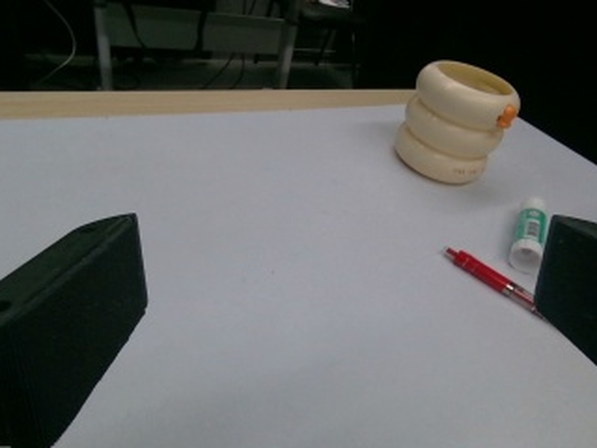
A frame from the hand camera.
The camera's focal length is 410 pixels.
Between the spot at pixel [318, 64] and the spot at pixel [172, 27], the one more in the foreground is the spot at pixel [172, 27].
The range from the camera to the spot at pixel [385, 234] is 33.5 cm.
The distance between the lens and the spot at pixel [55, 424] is 6.3 cm.
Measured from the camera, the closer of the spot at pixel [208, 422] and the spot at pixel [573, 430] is the spot at pixel [208, 422].
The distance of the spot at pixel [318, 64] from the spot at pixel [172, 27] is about 121.2 cm.
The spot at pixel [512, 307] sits 29.8 cm from the camera.
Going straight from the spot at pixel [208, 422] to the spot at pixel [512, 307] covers 23.1 cm.
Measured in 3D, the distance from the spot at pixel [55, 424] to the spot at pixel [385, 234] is 29.5 cm.
